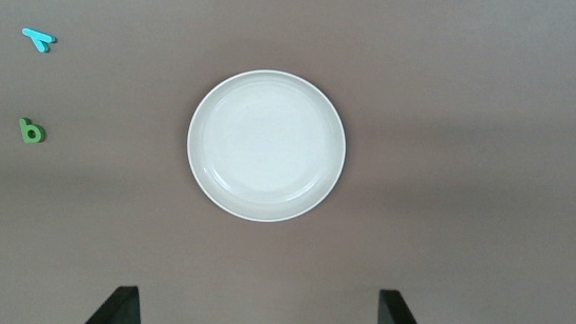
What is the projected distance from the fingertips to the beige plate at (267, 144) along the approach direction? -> 37.0 centimeters.
